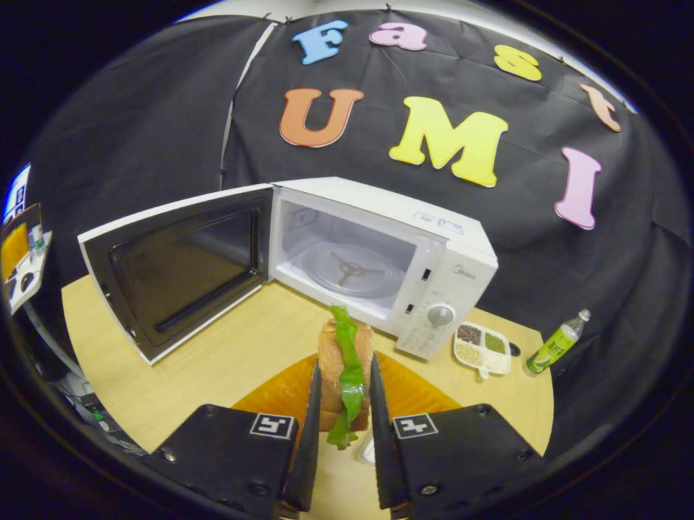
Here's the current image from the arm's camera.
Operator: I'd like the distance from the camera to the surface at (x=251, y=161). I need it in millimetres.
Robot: ~756 mm
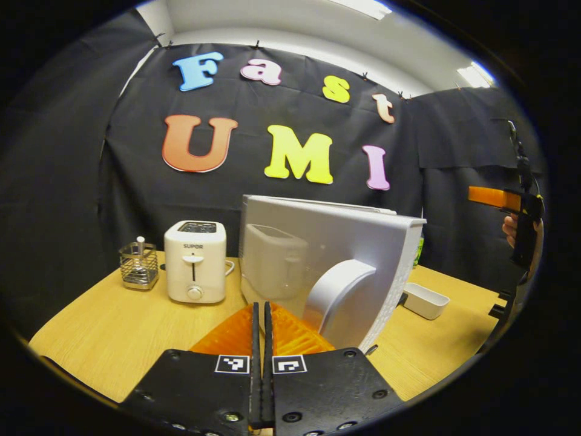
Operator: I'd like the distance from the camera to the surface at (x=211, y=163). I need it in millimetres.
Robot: ~742 mm
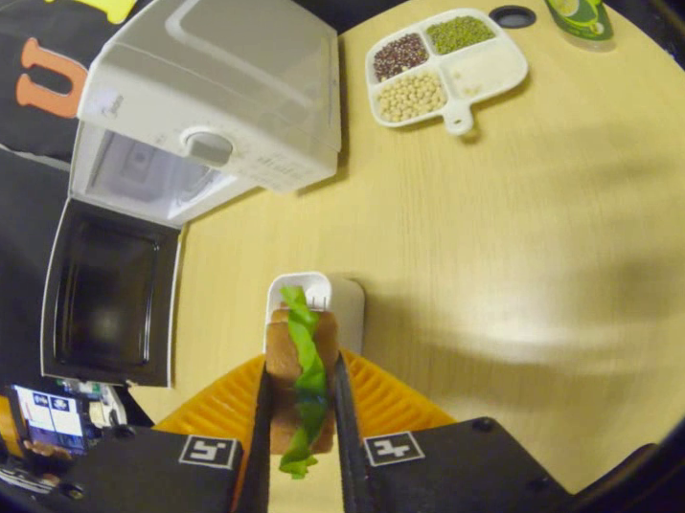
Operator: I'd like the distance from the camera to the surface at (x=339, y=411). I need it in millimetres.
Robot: ~96 mm
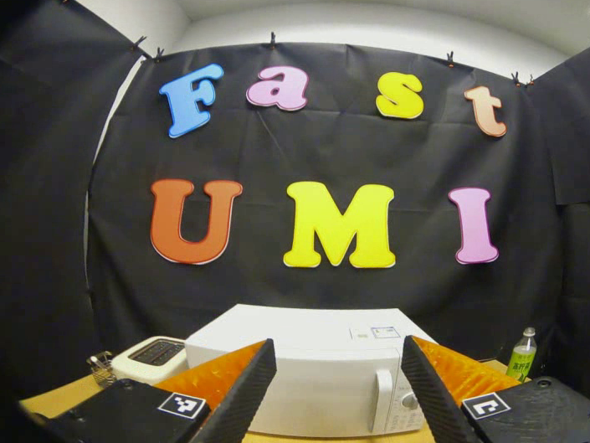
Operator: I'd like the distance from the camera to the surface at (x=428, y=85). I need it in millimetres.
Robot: ~877 mm
